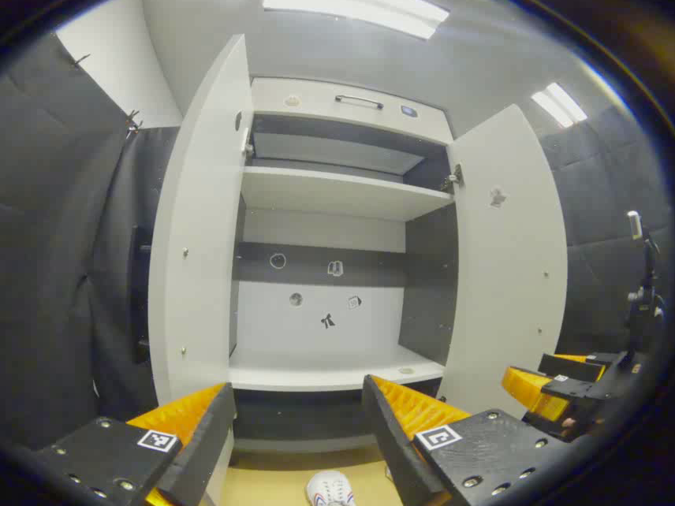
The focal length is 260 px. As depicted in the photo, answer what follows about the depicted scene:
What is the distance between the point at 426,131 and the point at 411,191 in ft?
0.723

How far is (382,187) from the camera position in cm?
52.5

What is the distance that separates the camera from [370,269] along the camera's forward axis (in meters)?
0.698

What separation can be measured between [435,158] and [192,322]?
703 millimetres

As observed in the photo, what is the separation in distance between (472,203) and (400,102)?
0.366 metres

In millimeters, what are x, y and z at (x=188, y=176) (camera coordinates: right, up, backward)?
(-113, 69, -162)

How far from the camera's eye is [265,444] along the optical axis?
1.216ft

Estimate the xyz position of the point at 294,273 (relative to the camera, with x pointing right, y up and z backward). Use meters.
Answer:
(-0.111, -0.060, -0.648)

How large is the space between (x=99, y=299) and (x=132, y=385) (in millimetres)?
366

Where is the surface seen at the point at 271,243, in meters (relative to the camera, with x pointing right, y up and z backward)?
(-0.174, 0.030, -0.652)

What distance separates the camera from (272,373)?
0.413 m

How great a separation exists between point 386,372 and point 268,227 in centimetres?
50.1

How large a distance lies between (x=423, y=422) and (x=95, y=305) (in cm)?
94.1

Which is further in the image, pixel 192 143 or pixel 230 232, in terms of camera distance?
pixel 230 232

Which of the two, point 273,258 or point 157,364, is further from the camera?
point 273,258

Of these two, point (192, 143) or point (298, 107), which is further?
point (298, 107)

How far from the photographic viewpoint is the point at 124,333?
0.556 m

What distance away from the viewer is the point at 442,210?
592mm

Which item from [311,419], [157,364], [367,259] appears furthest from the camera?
[367,259]

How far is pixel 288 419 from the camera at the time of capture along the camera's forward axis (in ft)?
1.610

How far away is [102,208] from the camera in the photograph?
58.2 cm

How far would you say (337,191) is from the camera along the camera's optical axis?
558mm

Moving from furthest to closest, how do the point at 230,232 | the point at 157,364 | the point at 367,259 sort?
1. the point at 367,259
2. the point at 230,232
3. the point at 157,364
